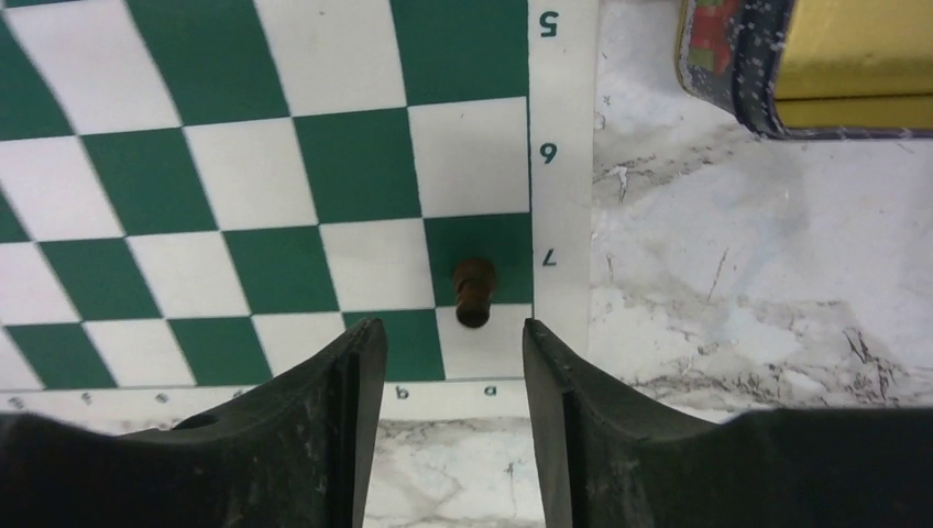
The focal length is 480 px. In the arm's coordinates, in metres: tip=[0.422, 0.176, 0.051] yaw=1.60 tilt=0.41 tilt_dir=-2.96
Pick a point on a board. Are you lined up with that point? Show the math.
Board: pixel (273, 154)
Going straight down, the gripper lands at: (454, 315)
Offset right in the picture ≈ -0.061 m
Offset up in the picture ≈ 0.047 m
Picture right, in the arm's axes = (cos(yaw), sin(yaw)) = (cos(1.60), sin(1.60)) = (-0.029, 1.000)
Picture up, in the arm's axes = (-sin(yaw), cos(yaw)) = (-1.000, -0.029)
Move = offset right × picture right + offset up × picture up = -0.061 × (-0.029, 1.000) + 0.047 × (-1.000, -0.029) = (-0.045, -0.062) m
Goal = tip + move = (0.422, 0.176) + (-0.045, -0.062) = (0.377, 0.114) m
Length of the move = √((-0.045)² + (-0.062)²) = 0.077 m
Lined up (within 0.02 m)? 0.077 ≥ 0.02, so no
